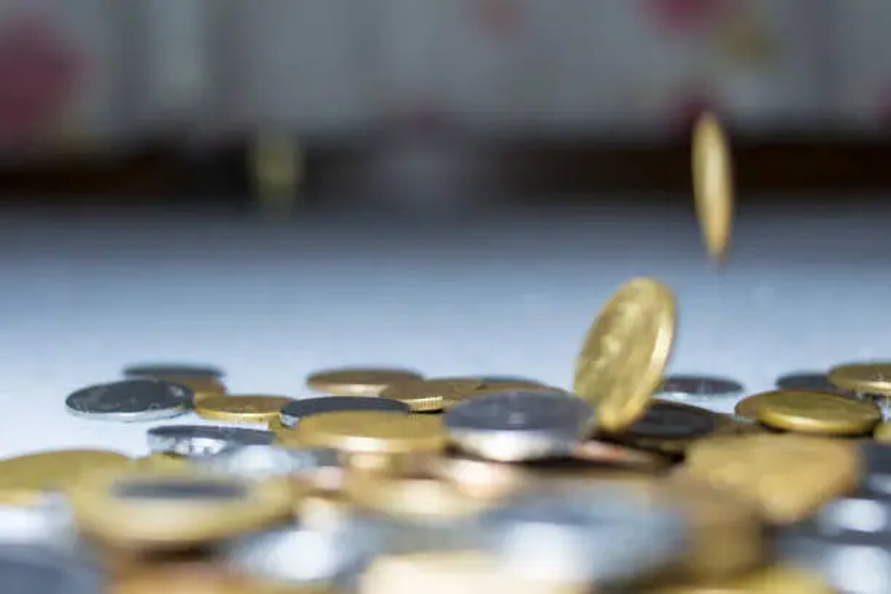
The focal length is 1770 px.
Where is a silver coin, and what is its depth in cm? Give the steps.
Position in the image: (584, 536)
Opposite edges: (482, 533), (689, 537)
Apparent size = sqrt((689 - 482)^2 + (537 - 533)^2) = 207 px
True size: about 2.3 cm
Distance from the camera = focal length * true size / apparent size = 1770 * 2.3 / 207 = 19.7 cm
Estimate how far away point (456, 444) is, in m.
0.236
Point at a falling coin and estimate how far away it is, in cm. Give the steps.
Position in the image: (712, 185)
Opposite edges: (708, 114), (719, 259)
Apparent size = sqrt((719 - 708)^2 + (259 - 114)^2) = 145 px
True size: about 2.6 cm
Distance from the camera = focal length * true size / apparent size = 1770 * 2.6 / 145 = 31.7 cm
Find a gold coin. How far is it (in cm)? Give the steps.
Position in the image: (175, 507)
Opposite edges: (76, 510), (291, 504)
Apparent size = sqrt((291 - 76)^2 + (510 - 504)^2) = 215 px
True size: about 2.6 cm
Distance from the camera = focal length * true size / apparent size = 1770 * 2.6 / 215 = 21.4 cm
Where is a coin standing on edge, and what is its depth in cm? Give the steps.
Position in the image: (626, 353)
Opposite edges: (602, 427), (651, 278)
Apparent size = sqrt((651 - 602)^2 + (427 - 278)^2) = 157 px
True size: about 2.3 cm
Distance from the camera = focal length * true size / apparent size = 1770 * 2.3 / 157 = 25.9 cm
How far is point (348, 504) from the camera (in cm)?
22.1
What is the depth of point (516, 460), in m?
0.230
